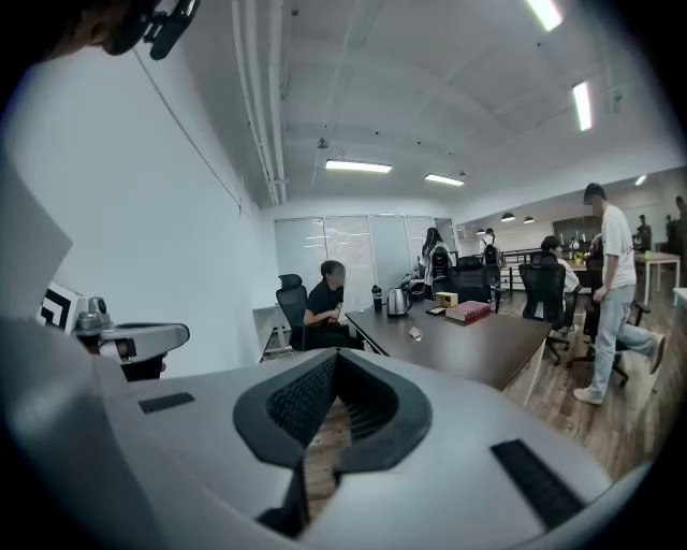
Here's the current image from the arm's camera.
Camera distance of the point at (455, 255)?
Close to 255.9 centimeters.

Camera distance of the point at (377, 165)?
Close to 250.2 centimeters.

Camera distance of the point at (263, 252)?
Close to 316.1 centimeters.

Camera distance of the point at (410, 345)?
Close to 69.5 centimeters.

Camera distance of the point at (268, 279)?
Close to 317.8 centimeters.

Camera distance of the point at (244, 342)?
Close to 155.3 centimeters.

